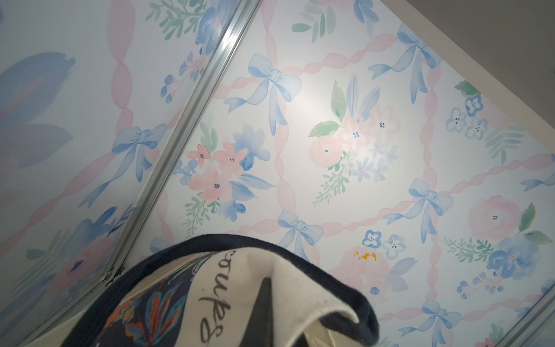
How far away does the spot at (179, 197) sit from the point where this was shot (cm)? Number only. 54.9
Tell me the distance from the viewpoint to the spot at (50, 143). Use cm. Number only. 21.7
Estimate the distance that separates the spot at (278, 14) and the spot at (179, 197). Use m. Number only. 0.516
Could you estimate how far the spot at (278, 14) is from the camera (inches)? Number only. 18.7
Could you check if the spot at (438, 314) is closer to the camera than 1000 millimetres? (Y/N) Y
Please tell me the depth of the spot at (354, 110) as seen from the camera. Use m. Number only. 0.529
